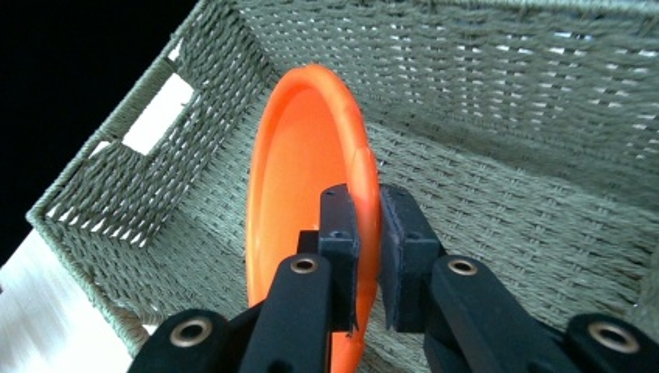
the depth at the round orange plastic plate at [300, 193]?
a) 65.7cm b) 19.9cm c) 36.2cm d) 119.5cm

b

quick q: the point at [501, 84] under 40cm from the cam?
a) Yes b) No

a

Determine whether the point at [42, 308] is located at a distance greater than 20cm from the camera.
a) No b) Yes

b

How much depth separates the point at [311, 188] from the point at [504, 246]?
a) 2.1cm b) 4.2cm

b

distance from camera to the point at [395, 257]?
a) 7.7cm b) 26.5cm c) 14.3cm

a

